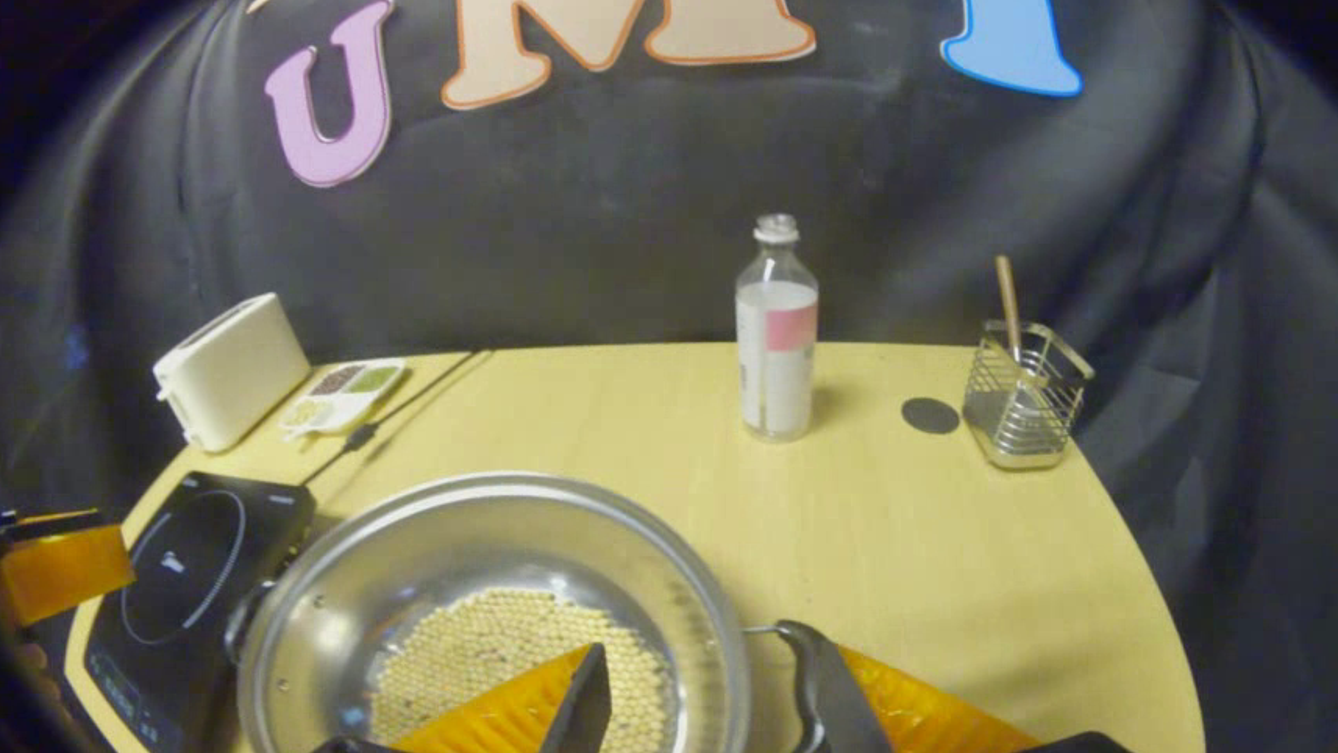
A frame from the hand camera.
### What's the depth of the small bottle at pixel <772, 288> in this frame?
Approximately 13.4 in

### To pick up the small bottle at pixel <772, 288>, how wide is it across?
Approximately 2.3 in

